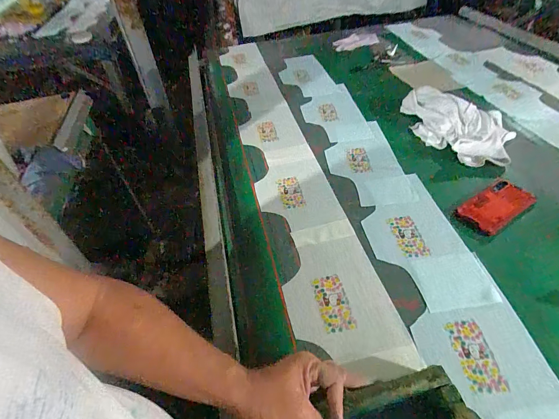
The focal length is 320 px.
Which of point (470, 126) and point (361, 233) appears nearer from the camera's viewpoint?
point (361, 233)

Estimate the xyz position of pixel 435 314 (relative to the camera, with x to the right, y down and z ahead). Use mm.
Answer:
(250, 169, 507)

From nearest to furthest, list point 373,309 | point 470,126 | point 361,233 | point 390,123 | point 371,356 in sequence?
point 371,356, point 373,309, point 361,233, point 470,126, point 390,123

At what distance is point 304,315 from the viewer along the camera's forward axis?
517mm

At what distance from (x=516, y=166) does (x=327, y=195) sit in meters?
0.46

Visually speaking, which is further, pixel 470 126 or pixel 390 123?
pixel 390 123

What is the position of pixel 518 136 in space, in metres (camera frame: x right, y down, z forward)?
(0.616, -0.187, 0.816)

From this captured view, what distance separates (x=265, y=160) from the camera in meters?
0.83

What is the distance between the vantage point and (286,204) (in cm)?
70.6

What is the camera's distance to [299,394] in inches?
14.12

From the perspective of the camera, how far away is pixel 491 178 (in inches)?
29.42

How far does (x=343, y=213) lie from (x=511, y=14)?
2.22m

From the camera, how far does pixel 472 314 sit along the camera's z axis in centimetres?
50.1

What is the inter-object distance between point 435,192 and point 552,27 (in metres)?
2.09

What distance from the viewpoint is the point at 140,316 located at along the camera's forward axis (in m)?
0.40

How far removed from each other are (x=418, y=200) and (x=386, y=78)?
85.4 cm

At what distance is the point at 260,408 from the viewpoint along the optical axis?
36.0 centimetres

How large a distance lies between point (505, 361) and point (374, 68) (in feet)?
3.92

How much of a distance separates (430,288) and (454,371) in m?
0.13

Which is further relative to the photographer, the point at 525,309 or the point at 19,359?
the point at 525,309

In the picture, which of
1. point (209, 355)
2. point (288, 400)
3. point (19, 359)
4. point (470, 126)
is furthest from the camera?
point (470, 126)

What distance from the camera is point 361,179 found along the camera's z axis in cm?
76.1

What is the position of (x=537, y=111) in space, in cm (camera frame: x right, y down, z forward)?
(74.0, -28.1, 90.6)
